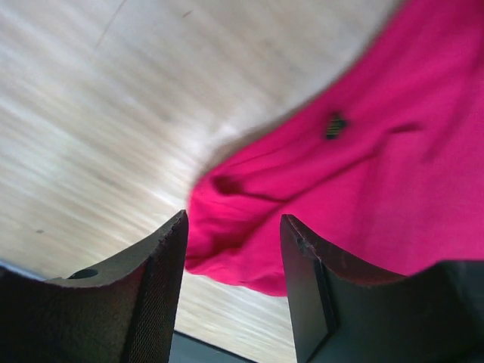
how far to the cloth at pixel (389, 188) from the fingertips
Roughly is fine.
Approximately 110 millimeters.
